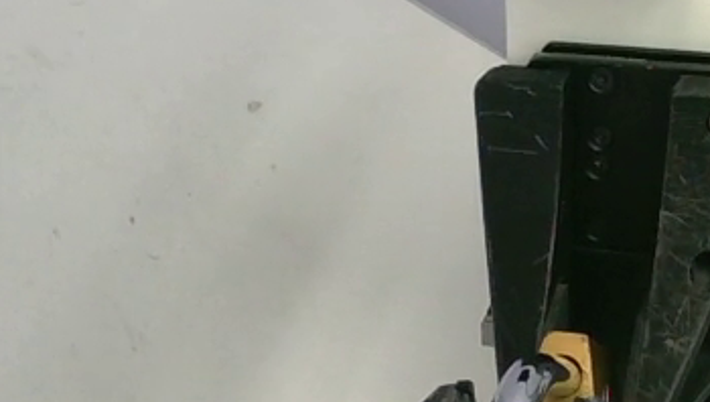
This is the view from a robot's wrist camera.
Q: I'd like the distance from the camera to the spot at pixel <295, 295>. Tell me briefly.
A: 63.1 cm or so.
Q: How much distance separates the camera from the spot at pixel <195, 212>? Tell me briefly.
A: That's 64.4 cm.
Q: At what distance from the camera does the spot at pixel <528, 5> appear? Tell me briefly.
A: 22.5 cm.
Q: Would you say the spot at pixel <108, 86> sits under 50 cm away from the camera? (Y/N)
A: N
